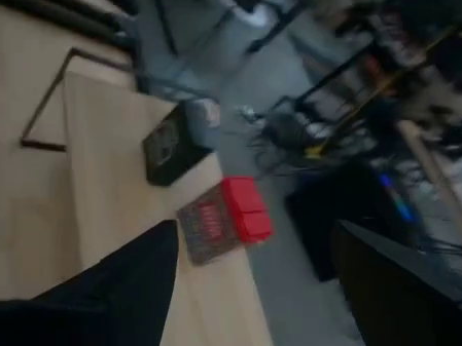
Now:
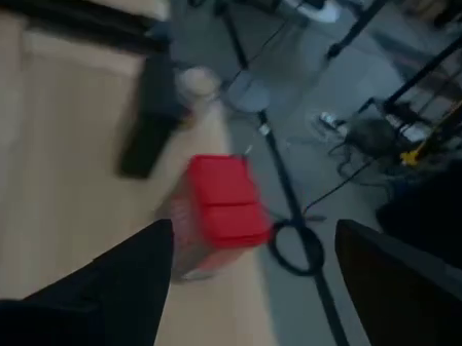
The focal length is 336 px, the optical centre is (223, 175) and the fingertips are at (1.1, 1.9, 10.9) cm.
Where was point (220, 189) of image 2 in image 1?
[245, 201]
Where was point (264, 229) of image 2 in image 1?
[270, 227]
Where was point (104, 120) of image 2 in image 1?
[128, 136]
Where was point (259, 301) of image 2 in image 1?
[248, 276]
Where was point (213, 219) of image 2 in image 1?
[244, 222]
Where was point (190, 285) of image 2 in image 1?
[206, 267]
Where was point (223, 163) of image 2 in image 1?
[244, 182]
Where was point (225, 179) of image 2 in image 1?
[247, 193]
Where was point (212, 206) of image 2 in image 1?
[242, 213]
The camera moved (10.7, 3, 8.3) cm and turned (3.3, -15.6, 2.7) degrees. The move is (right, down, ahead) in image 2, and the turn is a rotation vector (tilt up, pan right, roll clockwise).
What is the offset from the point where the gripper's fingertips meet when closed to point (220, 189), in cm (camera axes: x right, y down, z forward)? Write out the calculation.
Same point in image 1: (245, 201)
Lens distortion: small
Without the rotation = (245, 201) rotated by (-3.3, 15.6, -2.7) degrees = (343, 219)
Parallax in x = 343 - 220 = 123 px
Pixels from centre = 343 - 223 = 120 px
Depth = (focal length · move right - pixels from centre · move ahead) / parallax = (336 · 10.7 - 120 · 8.3) / 123 = (3595.2 - 996) / 123 = 2599.2 / 123 = 21.1 cm
Right of the camera = (x - centre x) · depth / focal length = (220 - 223) · 21.1 / 336 = -0.2 cm
Down from the camera = (y - centre y) · depth / focal length = (189 - 175) · 21.1 / 336 = 0.9 cm
From the fingertips = (right, down, depth) - fingertips = (-0.2, 0.9, 21.1) - (1.1, 1.9, 10.9) = (-1.3, -1.0, 10.2) cm
Between the fingers? no
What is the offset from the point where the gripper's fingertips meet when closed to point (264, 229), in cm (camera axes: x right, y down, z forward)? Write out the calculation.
Same point in image 1: (270, 227)
Lens distortion: small
Without the rotation = (270, 227) rotated by (-3.3, 15.6, -2.7) degrees = (374, 247)
Parallax in x = 374 - 264 = 110 px
Pixels from centre = 374 - 223 = 151 px
Depth = (focal length · move right - pixels from centre · move ahead) / parallax = (336 · 10.7 - 151 · 8.3) / 110 = (3595.2 - 1253.3) / 110 = 2341.9 / 110 = 21.3 cm
Right of the camera = (x - centre x) · depth / focal length = (264 - 223) · 21.3 / 336 = 2.6 cm
Down from the camera = (y - centre y) · depth / focal length = (229 - 175) · 21.3 / 336 = 3.4 cm
From the fingertips = (right, down, depth) - fingertips = (2.6, 3.4, 21.3) - (1.1, 1.9, 10.9) = (1.5, 1.5, 10.4) cm
Between the fingers? no
